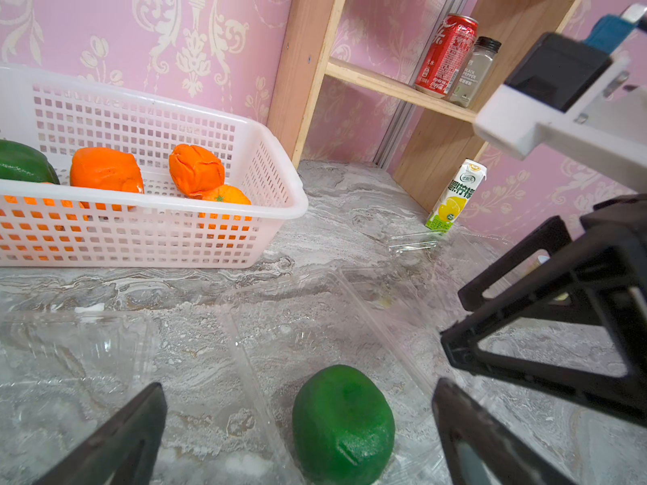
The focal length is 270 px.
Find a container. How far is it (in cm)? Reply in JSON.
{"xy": [455, 36], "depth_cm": 47.0}
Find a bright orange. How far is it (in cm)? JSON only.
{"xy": [197, 170], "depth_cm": 36.8}
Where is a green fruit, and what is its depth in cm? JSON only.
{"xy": [342, 415], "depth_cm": 17.7}
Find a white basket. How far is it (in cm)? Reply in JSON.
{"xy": [51, 112], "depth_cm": 34.4}
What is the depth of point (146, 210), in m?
0.220
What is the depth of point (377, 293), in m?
0.376
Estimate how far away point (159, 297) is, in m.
0.269
